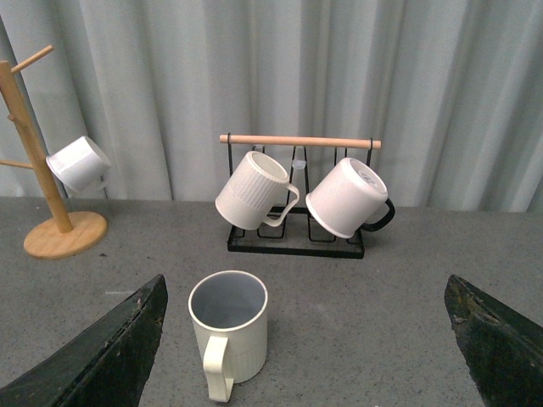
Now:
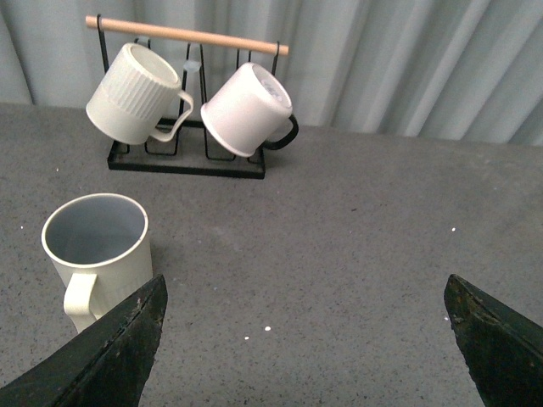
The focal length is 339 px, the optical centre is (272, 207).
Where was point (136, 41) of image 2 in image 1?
[253, 148]
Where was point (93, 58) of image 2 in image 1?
[220, 163]
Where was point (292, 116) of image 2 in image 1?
[388, 200]
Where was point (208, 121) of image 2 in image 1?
[312, 208]
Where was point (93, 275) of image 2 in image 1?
[225, 338]
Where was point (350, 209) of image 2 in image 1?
hidden
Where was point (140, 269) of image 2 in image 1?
[259, 337]
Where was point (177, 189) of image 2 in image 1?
[285, 268]
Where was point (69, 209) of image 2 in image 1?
[207, 282]
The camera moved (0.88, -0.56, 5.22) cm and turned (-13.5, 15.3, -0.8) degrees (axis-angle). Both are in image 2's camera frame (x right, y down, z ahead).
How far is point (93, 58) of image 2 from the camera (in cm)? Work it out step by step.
Same point in image 1: (220, 163)
Lens distortion: small
Without the rotation = (220, 163) rotated by (13.5, -15.3, 0.8) degrees = (115, 68)
Parallax in x = 115 − 93 = 22 px
Pixels from centre = 115 − 272 = -157 px
Depth = (focal length × move right − pixels from centre × move ahead) / parallax = (339 × 0.88 − (-157) × 5.22) / 22 = (298.32 − (-819.54)) / 22 = 1117.86 / 22 = 50.8 cm
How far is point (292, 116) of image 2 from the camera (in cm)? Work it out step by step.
Same point in image 1: (388, 200)
Lens distortion: small
Without the rotation = (388, 200) rotated by (13.5, -15.3, 0.8) degrees = (296, 121)
Parallax in y = 121 − 116 = 5 px, too small to triangulate
Depth by eye ≈ 45.5 cm
